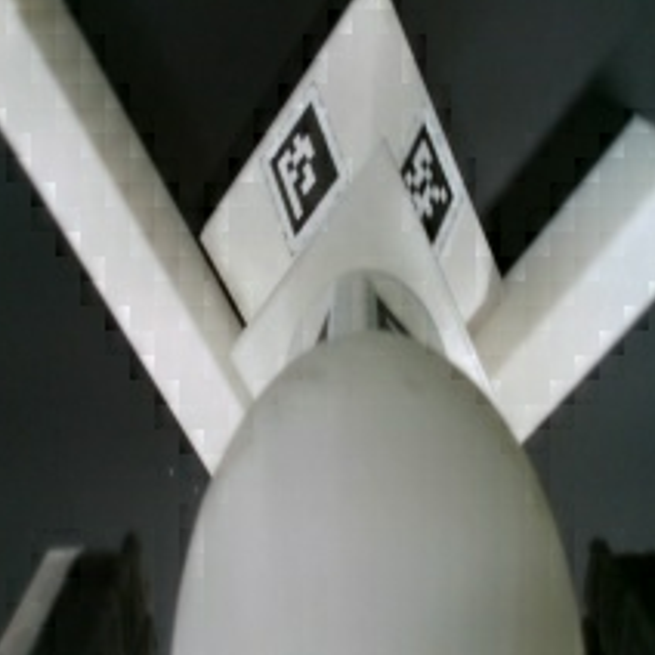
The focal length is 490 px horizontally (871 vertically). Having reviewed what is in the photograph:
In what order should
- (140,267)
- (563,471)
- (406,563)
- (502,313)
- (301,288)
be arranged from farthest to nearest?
(563,471), (502,313), (140,267), (301,288), (406,563)

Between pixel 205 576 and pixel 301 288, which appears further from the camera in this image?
pixel 301 288

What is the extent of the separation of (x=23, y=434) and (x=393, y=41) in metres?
0.181

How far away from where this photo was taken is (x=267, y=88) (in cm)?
18.2

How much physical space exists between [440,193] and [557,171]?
0.169 feet

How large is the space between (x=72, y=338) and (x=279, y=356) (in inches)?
4.29

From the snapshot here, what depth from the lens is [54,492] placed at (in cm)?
22.1

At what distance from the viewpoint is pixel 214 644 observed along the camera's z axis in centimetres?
6.4

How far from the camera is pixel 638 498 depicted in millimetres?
227

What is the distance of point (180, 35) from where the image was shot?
0.582ft

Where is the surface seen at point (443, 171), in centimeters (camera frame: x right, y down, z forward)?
(4.2, -3.2, 17.7)

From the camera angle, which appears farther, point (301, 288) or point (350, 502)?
point (301, 288)

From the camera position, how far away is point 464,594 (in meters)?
0.060

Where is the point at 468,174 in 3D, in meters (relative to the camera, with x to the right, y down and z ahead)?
(0.055, -0.034, 0.191)

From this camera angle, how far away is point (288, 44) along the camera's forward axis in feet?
0.586

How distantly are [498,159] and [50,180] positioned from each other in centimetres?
15.9

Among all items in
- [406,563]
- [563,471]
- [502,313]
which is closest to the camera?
[406,563]

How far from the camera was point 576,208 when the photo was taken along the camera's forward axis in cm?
18.8

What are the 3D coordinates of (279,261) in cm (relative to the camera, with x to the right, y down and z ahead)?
(-1.8, -1.4, 18.5)

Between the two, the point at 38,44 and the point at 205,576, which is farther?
the point at 38,44

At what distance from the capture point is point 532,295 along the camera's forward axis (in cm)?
18.2

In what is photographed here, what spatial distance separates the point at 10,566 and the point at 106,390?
7.5 cm

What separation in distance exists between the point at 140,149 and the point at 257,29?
0.166 ft
